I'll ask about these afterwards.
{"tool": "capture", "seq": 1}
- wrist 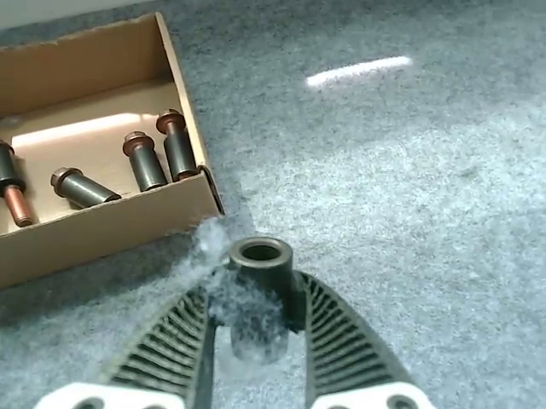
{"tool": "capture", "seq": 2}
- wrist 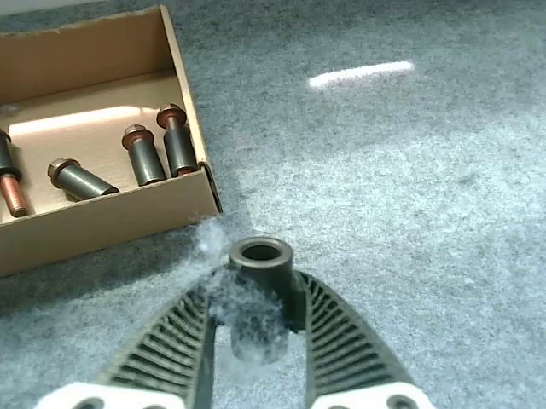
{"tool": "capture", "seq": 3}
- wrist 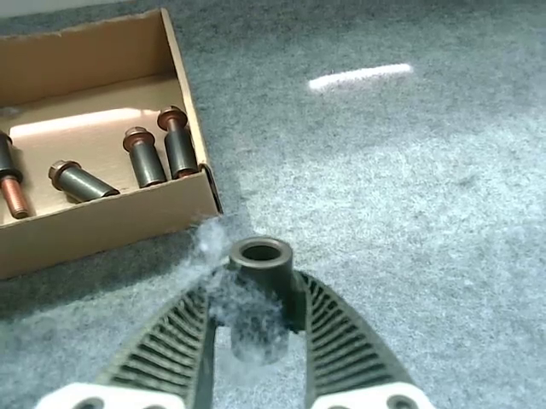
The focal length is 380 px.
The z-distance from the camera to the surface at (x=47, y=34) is 26.3 centimetres.
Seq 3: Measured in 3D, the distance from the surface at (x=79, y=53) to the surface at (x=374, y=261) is 25.2 centimetres.
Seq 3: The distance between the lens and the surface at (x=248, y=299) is 10.7 centimetres.
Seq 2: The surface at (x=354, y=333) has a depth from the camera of 9.6 centimetres.
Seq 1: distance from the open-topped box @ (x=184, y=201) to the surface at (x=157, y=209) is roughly 1.5 centimetres
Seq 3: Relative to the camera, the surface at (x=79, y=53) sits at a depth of 28.0 centimetres.
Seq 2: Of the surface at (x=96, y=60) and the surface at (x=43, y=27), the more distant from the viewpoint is the surface at (x=43, y=27).
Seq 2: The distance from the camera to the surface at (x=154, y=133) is 27.6 centimetres.
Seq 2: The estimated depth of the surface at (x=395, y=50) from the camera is 32.1 centimetres.
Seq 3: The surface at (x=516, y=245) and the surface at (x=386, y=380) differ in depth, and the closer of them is the surface at (x=386, y=380).
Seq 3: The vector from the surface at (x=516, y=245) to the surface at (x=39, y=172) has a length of 30.7 centimetres.
